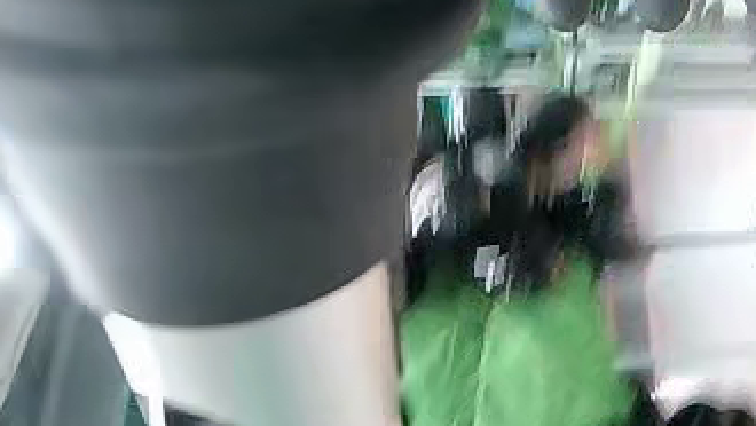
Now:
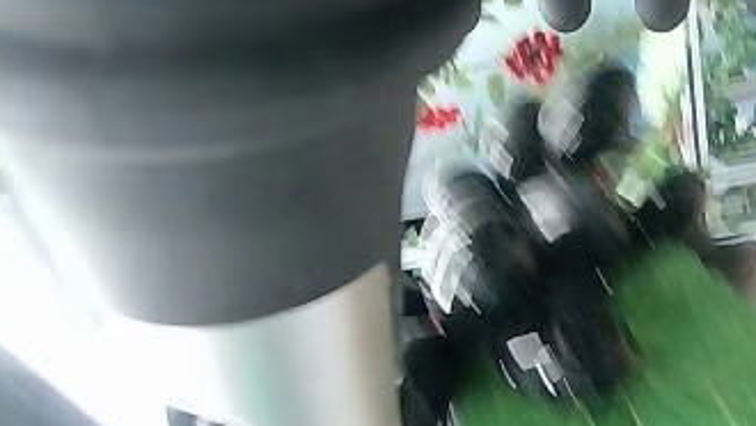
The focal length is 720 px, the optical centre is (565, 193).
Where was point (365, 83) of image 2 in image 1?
on the gripper
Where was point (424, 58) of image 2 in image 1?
on the gripper
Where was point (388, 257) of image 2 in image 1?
on the gripper
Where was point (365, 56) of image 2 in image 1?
on the gripper
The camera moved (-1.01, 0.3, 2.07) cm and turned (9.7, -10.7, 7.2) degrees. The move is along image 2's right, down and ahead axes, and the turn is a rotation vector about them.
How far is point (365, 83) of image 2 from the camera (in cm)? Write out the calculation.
Same point in image 1: it moves with the camera, so can't triangulate
Depth: about 6.3 cm
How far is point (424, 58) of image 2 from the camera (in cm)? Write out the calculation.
Same point in image 1: it moves with the camera, so can't triangulate
Depth: about 6.7 cm
